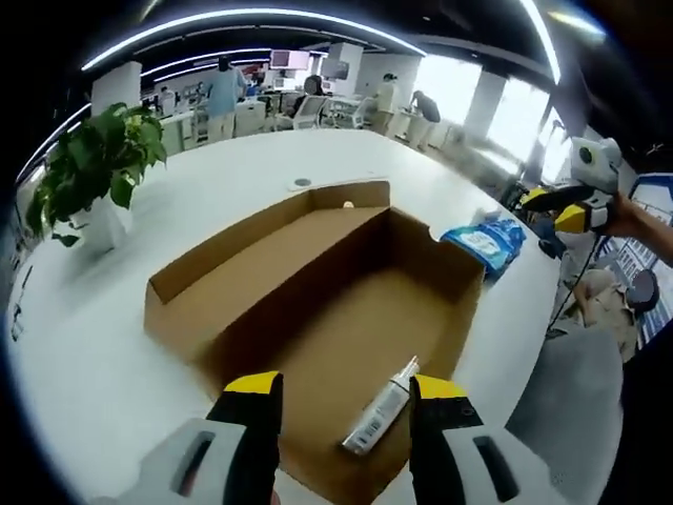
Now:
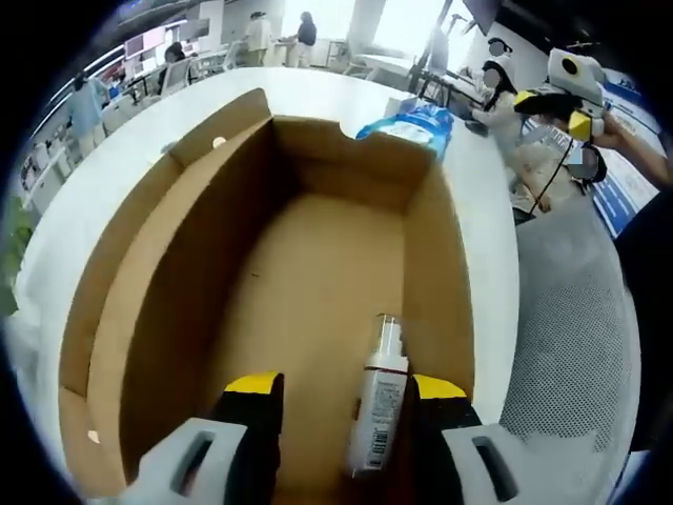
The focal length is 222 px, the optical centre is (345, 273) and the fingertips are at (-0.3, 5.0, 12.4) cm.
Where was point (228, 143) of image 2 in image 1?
[355, 211]
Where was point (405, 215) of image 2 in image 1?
[455, 304]
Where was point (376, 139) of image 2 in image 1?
[450, 245]
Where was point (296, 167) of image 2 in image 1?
[393, 246]
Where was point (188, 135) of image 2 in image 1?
[327, 188]
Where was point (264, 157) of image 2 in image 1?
[376, 232]
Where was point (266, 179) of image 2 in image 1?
[372, 246]
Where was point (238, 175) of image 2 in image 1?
[354, 240]
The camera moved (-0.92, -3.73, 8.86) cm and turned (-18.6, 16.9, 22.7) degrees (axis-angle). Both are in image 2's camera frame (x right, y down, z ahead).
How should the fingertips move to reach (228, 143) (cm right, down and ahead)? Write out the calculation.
Same point in image 1: (355, 211)
Lens distortion: too large to triangulate
Depth ≈ 15.3 cm
Right of the camera ≈ -10.5 cm
Down from the camera ≈ -11.6 cm
From the fingertips = (right, down, depth) − fingertips = (-10.5, -11.6, 15.3) − (-0.3, 5.0, 12.4) = (-10.2, -16.6, 2.9) cm
Between the fingers? no
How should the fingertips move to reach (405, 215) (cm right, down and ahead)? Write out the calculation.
Same point in image 1: (455, 304)
Lens distortion: too large to triangulate
Depth ≈ 22.4 cm
Right of the camera ≈ 6.3 cm
Down from the camera ≈ -6.1 cm
From the fingertips = (right, down, depth) − fingertips = (6.3, -6.1, 22.4) − (-0.3, 5.0, 12.4) = (6.6, -11.1, 10.0) cm
Between the fingers? no
